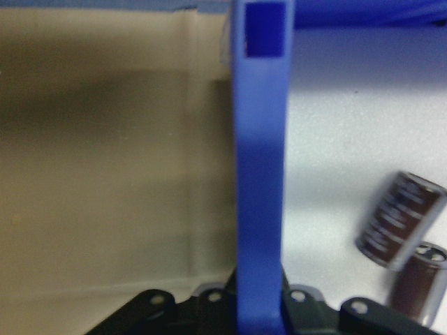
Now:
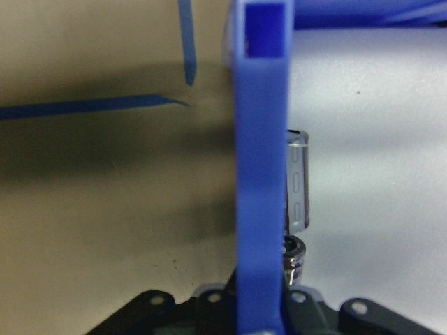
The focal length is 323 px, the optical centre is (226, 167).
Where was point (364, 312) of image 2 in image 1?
on the gripper
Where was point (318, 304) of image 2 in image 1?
on the gripper
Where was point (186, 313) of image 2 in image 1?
on the gripper
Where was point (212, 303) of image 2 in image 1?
on the gripper
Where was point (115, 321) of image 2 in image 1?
on the gripper
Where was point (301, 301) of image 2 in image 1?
on the gripper
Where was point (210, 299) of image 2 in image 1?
on the gripper
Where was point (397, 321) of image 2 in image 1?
on the gripper
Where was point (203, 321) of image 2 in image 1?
on the gripper
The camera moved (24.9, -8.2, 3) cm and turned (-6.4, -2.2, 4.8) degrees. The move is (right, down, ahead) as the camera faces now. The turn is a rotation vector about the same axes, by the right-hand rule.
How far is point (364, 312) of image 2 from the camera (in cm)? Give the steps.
In image 1: it moves with the camera, so can't triangulate
Depth ≈ 10.2 cm
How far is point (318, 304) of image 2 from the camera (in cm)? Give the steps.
In image 1: it moves with the camera, so can't triangulate
Depth ≈ 11.2 cm
